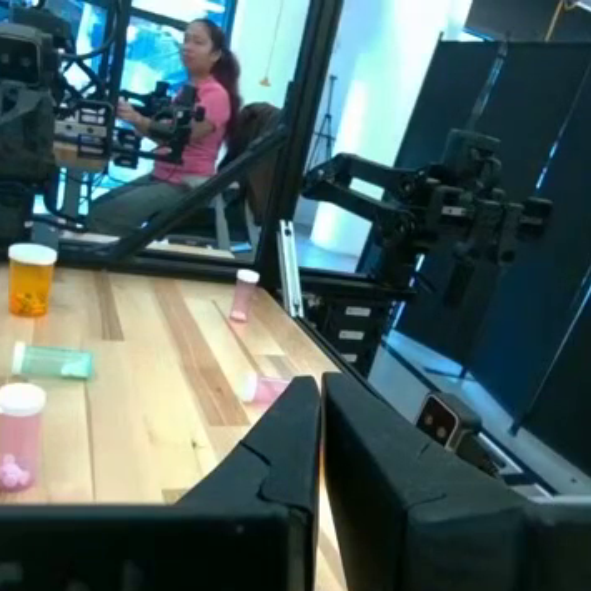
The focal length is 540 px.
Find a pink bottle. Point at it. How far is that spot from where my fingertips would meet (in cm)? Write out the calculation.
Where the fingertips would meet: pixel (317, 399), depth ≈ 11.0 cm
Pink bottle: pixel (19, 397), depth ≈ 31.6 cm
Forward = object depth − fingertip depth = 31.6 − 11.0 = 20.6 cm
Right of the fingertips ≈ -15.6 cm
Down from the fingertips ≈ 3.5 cm
Straight-line distance = √(forward² + right² + down²) = √(20.6² + (-15.6)² + 3.5²) = 26.1 cm
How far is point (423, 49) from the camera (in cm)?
352.8
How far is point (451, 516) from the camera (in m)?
0.05
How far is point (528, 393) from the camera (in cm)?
254.9
